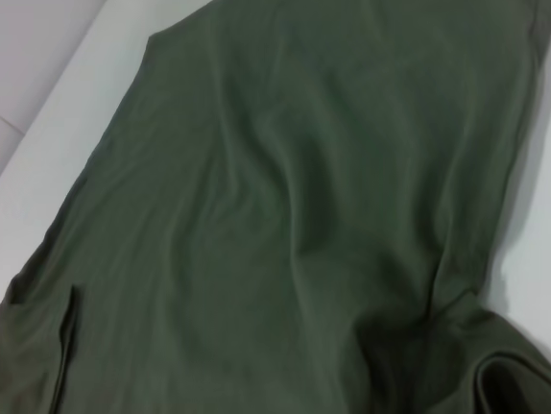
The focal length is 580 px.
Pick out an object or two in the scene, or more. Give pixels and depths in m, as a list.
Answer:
- shirt (308, 214): 0.347 m

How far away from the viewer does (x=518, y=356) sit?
222 millimetres

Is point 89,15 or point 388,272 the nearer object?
point 388,272

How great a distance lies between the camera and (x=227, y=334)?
1.107 feet

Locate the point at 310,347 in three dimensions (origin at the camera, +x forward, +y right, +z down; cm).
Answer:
(28.8, 1.7, 6.9)

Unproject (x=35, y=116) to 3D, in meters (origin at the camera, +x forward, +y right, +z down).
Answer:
(1.012, -0.410, -0.155)

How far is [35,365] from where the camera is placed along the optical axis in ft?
1.49

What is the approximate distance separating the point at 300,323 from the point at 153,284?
0.16m

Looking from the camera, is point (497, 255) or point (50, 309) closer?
point (497, 255)

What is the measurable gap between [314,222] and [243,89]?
0.711 feet

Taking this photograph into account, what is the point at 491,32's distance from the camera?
342mm

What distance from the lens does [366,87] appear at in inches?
15.42

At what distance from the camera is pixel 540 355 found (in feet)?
0.74

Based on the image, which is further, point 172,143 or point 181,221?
point 172,143

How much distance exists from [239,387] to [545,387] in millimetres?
155

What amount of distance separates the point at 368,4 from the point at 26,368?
1.279 feet

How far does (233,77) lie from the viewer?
545 millimetres

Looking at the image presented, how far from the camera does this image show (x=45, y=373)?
1.440ft
